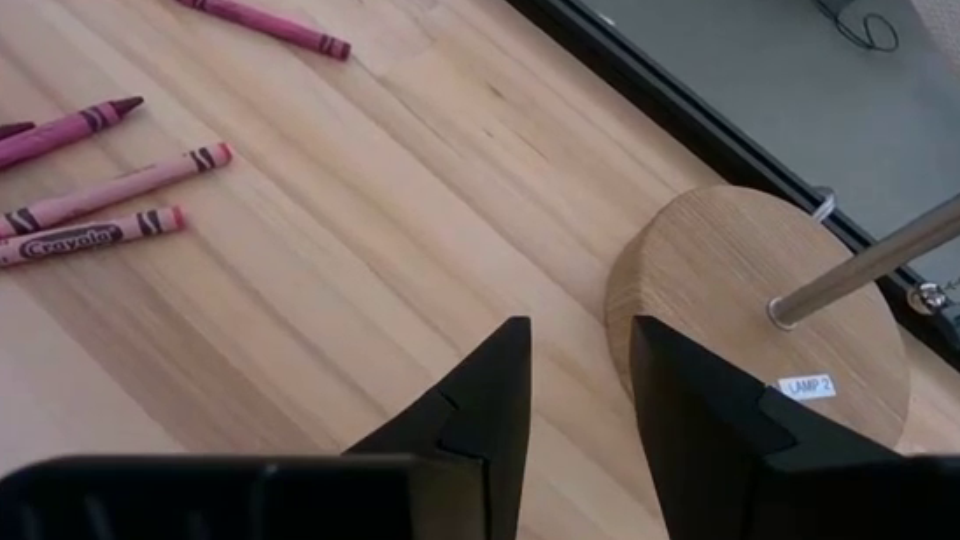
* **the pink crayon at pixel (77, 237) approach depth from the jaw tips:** 8.7 cm
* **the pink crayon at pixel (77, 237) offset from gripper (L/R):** 16.9 cm to the left
